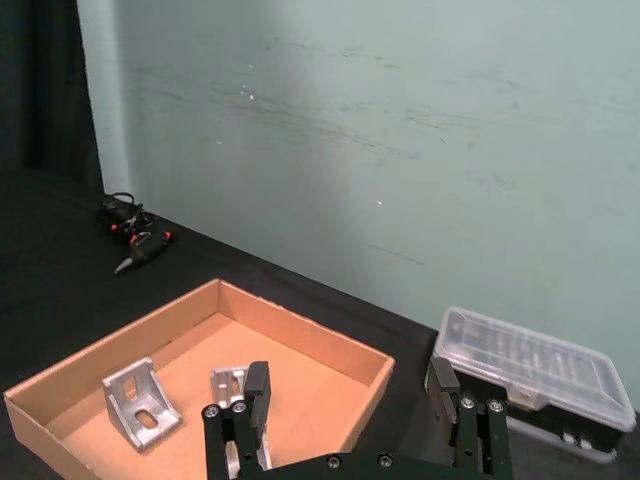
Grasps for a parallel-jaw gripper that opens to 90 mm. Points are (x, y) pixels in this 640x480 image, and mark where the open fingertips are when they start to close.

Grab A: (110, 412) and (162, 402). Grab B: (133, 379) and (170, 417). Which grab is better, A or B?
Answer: B

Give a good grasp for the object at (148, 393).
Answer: [[95, 417], [175, 397]]

